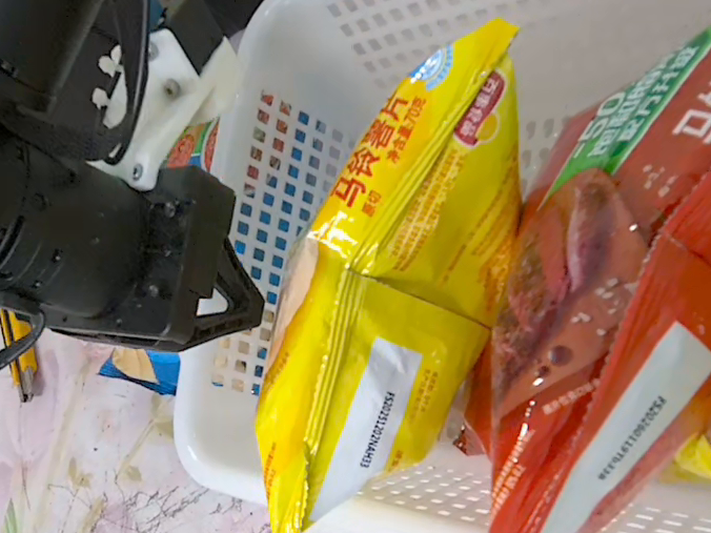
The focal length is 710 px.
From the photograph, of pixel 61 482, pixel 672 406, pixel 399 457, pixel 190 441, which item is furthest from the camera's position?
pixel 61 482

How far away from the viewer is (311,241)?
22.2 cm

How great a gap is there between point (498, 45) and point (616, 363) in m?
0.093

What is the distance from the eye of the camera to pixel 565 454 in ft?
0.683

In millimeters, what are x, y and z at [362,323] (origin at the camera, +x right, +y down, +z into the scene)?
(1, 17, 216)

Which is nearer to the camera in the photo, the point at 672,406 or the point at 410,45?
the point at 672,406

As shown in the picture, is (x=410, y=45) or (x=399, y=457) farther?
(x=410, y=45)

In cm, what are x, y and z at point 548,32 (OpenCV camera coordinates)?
(9.1, -10.5, 39.4)

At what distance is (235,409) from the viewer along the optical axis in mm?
389

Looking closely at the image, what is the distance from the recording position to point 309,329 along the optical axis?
0.214m

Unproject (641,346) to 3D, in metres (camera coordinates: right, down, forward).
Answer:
(0.075, 0.022, 0.204)

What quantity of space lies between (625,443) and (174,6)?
0.242 m

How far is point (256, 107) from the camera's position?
16.55 inches

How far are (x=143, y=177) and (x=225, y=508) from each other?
0.263 m

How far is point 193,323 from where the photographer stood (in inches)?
10.93

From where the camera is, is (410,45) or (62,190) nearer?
(62,190)

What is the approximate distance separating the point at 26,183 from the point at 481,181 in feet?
0.496

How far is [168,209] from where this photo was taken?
0.279 meters

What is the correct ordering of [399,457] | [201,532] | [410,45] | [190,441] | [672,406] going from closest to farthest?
[672,406], [399,457], [190,441], [410,45], [201,532]

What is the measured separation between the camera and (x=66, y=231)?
25.0 centimetres

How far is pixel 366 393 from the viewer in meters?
0.221

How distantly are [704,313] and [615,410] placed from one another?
33 millimetres

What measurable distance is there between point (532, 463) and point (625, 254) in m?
0.061
